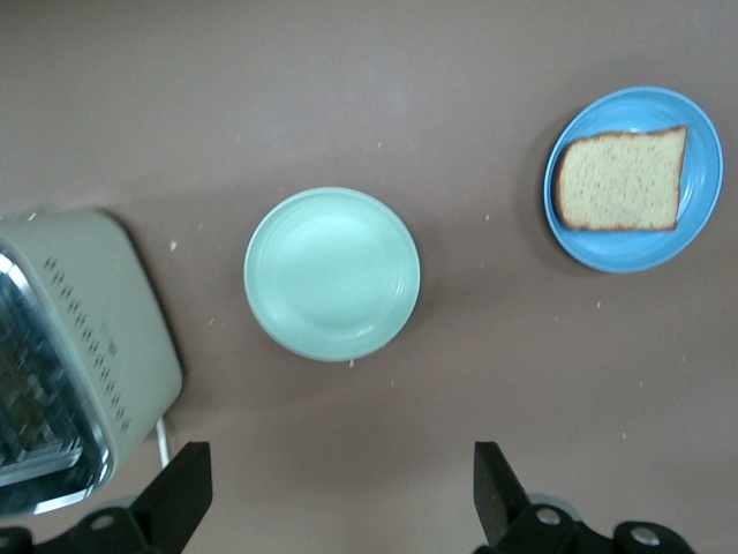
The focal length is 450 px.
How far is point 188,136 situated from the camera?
1.612ft

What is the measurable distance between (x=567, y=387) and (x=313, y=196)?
0.401 metres

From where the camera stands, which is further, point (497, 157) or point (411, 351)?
point (411, 351)

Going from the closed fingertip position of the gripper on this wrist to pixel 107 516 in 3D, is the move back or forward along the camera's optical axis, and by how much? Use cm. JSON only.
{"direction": "back", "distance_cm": 6.0}

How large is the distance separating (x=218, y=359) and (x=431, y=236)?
0.303m

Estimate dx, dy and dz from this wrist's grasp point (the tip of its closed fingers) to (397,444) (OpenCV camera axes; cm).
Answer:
(4.3, 15.4, 42.7)

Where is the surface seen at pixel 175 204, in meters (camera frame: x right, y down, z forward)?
(-0.225, -0.088, 0.509)

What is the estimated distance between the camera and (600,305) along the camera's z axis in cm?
54.9

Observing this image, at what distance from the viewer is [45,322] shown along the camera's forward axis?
354 mm

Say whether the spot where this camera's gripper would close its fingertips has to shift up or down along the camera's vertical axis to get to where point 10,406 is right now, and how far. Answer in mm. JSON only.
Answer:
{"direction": "down", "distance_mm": 43}

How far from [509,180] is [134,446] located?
0.483 metres

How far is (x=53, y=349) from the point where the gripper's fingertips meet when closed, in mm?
315

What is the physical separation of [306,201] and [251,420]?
294mm

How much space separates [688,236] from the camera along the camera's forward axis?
19.92 inches

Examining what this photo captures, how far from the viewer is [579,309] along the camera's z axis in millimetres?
549

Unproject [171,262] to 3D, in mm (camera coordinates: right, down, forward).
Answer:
(-238, -23, 525)

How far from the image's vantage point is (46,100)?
479 millimetres

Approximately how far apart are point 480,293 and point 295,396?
26.6 centimetres

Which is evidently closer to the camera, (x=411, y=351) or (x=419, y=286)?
(x=419, y=286)

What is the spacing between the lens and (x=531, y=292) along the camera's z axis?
543mm

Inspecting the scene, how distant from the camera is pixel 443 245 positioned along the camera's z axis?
1.727 feet

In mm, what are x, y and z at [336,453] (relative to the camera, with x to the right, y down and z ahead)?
(-49, 227, 592)

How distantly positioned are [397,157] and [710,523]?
0.673m

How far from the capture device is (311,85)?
1.578 ft
